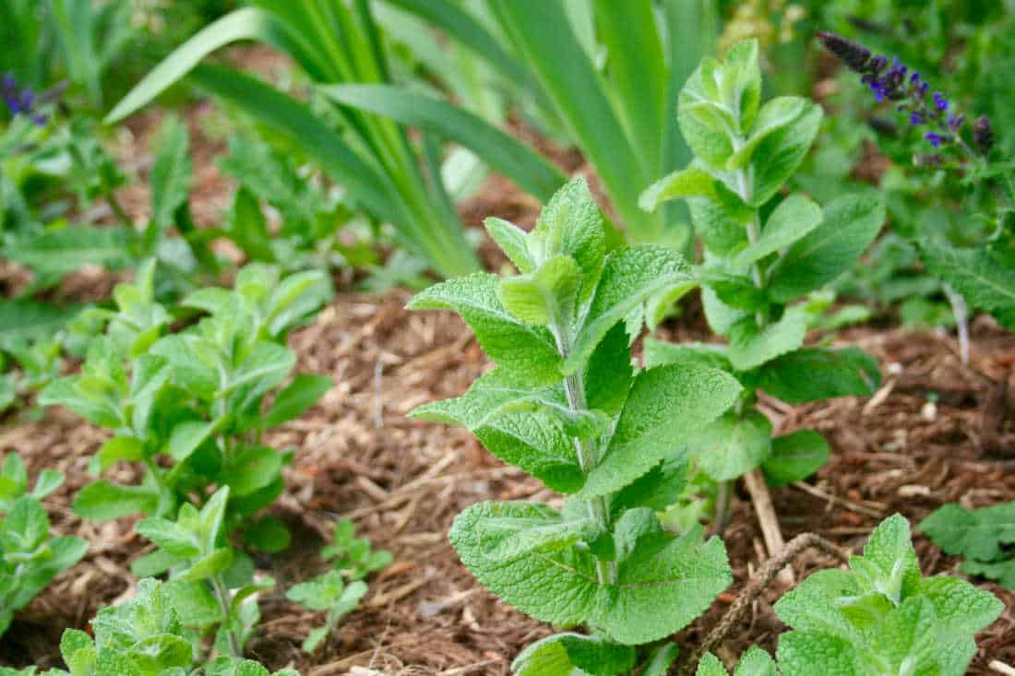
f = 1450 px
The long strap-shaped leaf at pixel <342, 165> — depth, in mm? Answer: roughly 951 mm
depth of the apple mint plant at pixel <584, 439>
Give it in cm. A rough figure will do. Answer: roughly 55 cm
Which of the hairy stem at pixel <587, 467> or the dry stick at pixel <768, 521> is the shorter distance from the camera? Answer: the hairy stem
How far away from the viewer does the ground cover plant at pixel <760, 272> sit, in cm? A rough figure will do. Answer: roughly 67 cm
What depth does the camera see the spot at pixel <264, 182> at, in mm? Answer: roughly 977 mm
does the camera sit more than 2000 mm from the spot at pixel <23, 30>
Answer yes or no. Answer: no
